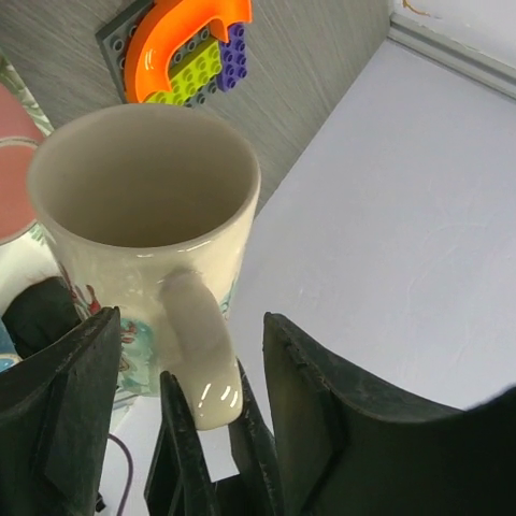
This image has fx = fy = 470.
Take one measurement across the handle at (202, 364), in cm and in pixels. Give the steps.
True size ~ 5.7 cm
Edges: (175, 272), (220, 425)
Size in the image = sqrt((220 - 175)**2 + (425 - 272)**2) = 159 px
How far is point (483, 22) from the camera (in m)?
0.59
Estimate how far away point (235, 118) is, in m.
0.53
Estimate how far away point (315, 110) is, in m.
0.69
